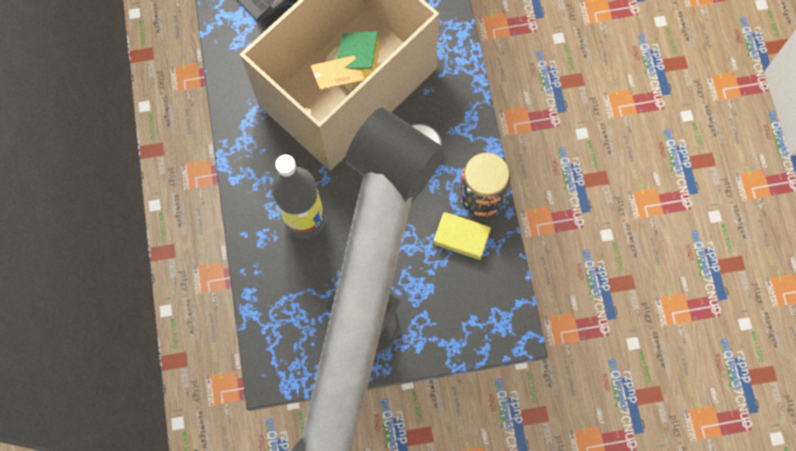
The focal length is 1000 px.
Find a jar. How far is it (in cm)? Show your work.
Location: (484, 184)
Edge pixels: (461, 181), (507, 188)
Size in the image = √((507 − 461)² + (188 − 181)²) = 47 px
Real size ≈ 8.4 cm
Distance from the camera = focal length × real size ÷ size in the image = 1000 × 8.4 ÷ 47 = 178.7 cm
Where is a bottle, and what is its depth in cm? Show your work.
Location: (298, 199)
Edge pixels: (276, 203), (316, 190)
Size in the image = √((316 − 276)² + (203 − 190)²) = 42 px
Real size ≈ 7.2 cm
Distance from the camera = focal length × real size ÷ size in the image = 1000 × 7.2 ÷ 42 = 171.4 cm
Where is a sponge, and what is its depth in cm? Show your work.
Location: (462, 236)
Edge pixels: (439, 228), (485, 244)
Size in the image = √((485 − 439)² + (244 − 228)²) = 49 px
Real size ≈ 9.0 cm
Distance from the camera = focal length × real size ÷ size in the image = 1000 × 9.0 ÷ 49 = 183.7 cm
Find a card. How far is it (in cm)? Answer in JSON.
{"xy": [335, 73], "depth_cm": 185.2}
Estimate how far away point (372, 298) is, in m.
1.23
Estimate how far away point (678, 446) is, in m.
2.67
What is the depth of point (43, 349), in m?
1.83
